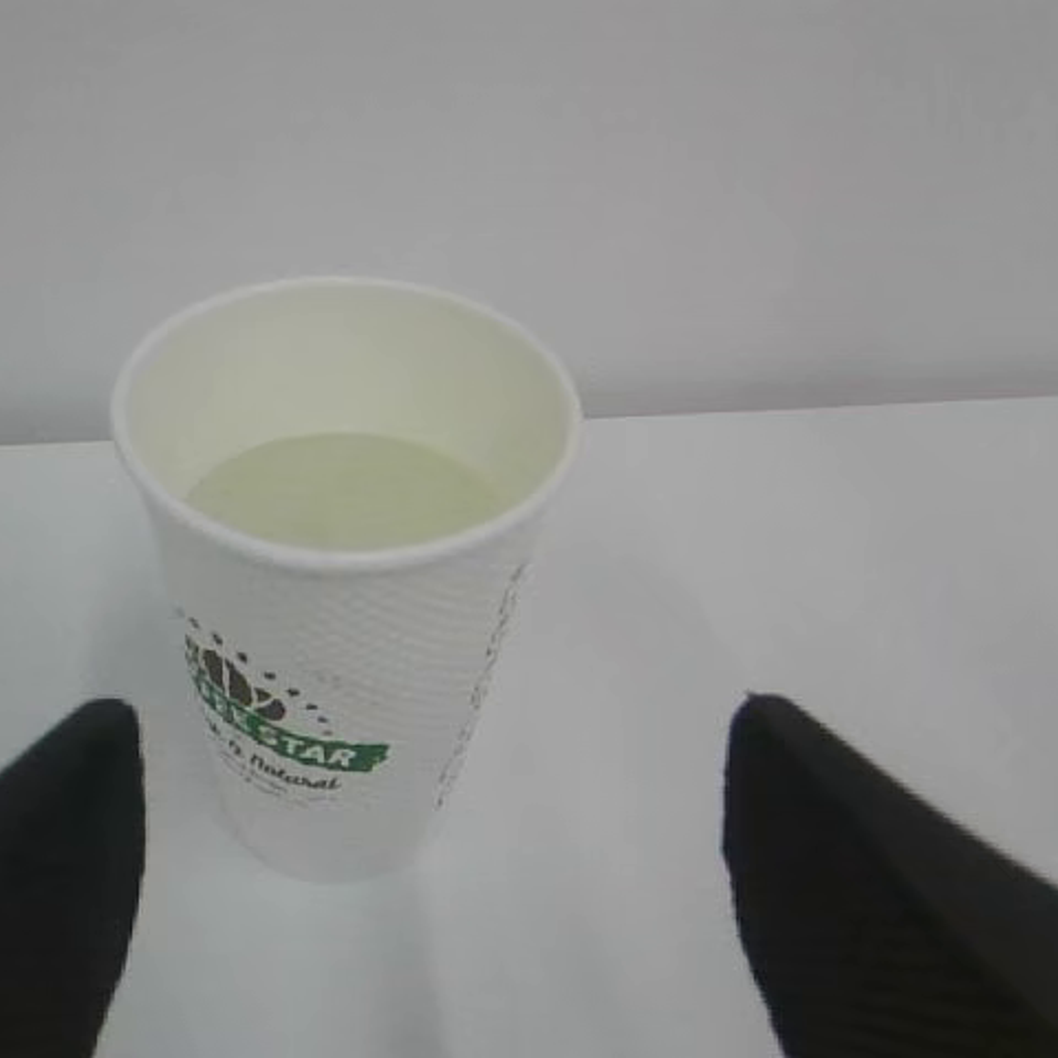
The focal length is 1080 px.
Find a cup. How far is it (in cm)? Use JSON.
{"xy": [349, 563], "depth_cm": 16.5}
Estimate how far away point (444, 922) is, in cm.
24.1
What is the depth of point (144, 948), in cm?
23.3
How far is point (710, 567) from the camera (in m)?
0.336
